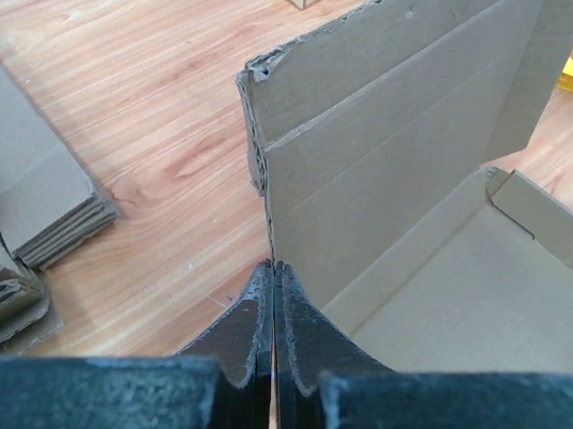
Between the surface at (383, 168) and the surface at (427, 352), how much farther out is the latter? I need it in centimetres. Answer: 6.4 centimetres
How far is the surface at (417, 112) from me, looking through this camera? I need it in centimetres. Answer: 19.8 centimetres
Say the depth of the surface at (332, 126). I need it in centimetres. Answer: 15.4 centimetres
